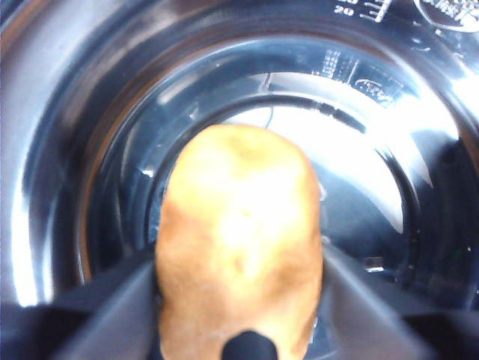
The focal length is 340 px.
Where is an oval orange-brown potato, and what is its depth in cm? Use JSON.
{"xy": [240, 256], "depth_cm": 8.6}
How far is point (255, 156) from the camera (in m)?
0.096
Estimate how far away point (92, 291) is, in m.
0.086
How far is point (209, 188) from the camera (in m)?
0.089
